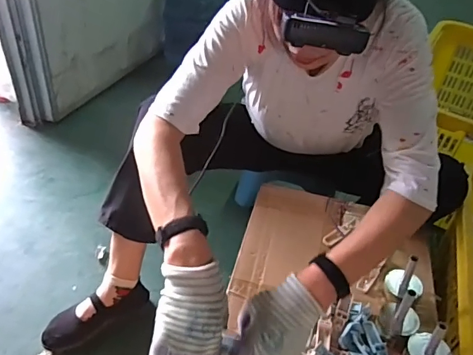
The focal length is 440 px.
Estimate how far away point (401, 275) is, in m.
0.658
